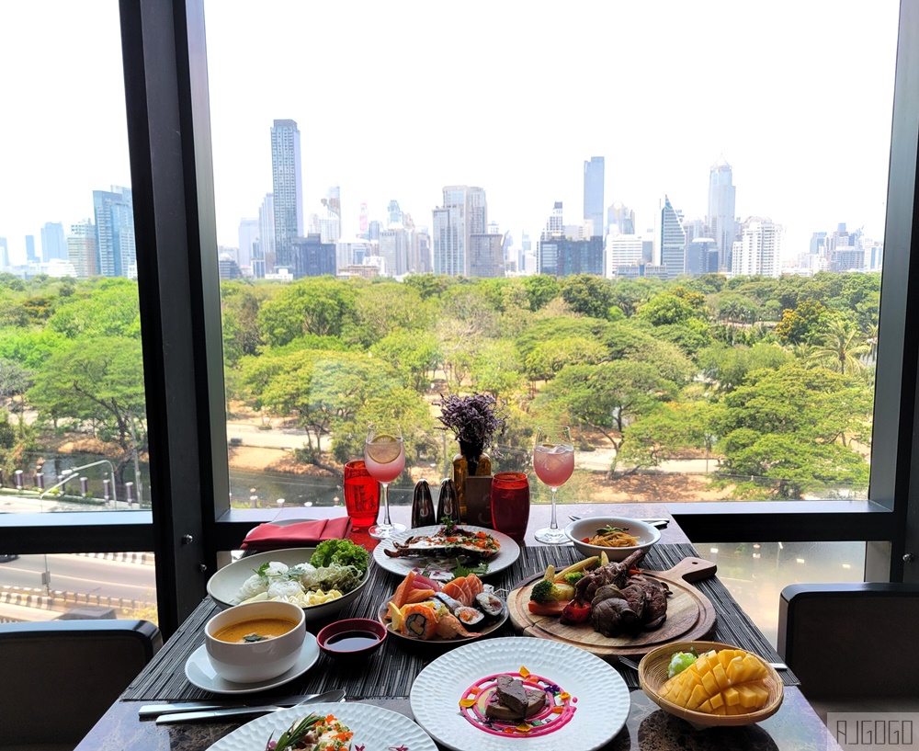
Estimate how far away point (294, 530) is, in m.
1.64
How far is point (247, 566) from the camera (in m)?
1.40
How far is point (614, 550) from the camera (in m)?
1.57
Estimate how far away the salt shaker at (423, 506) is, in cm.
170.8
